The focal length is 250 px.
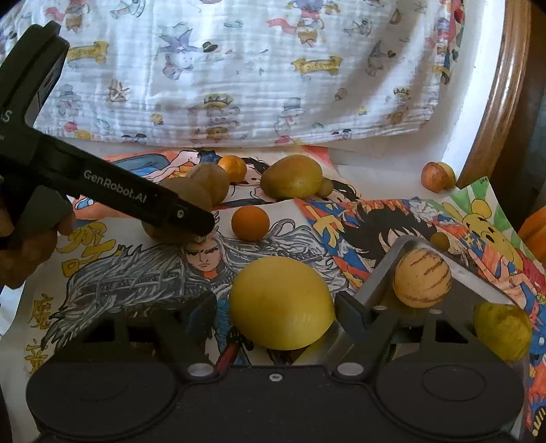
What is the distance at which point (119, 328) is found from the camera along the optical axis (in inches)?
2.68

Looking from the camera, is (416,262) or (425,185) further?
(425,185)

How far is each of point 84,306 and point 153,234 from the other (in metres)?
0.080

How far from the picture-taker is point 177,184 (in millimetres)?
199

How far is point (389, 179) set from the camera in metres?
0.447

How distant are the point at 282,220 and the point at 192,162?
0.164 meters

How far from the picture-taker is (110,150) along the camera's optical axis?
29.2cm

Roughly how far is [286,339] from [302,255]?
11.6cm

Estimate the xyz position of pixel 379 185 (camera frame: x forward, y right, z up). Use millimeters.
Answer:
(409, 180, 85)

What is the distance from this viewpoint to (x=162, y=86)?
246 mm

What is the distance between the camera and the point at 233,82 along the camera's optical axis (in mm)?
273

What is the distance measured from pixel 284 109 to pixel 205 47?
0.449ft

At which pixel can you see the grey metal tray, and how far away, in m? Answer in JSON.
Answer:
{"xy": [379, 273], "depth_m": 0.208}

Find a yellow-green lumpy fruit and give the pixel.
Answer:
[502, 331]

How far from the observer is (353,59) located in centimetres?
28.8

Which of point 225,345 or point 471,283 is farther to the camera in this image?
point 471,283

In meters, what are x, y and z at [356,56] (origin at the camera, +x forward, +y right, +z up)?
(0.285, 0.115, 0.255)

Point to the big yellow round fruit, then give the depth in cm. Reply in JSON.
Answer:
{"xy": [282, 303], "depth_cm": 11.5}

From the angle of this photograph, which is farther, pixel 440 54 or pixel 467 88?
pixel 467 88

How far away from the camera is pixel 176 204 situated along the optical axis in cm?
15.0
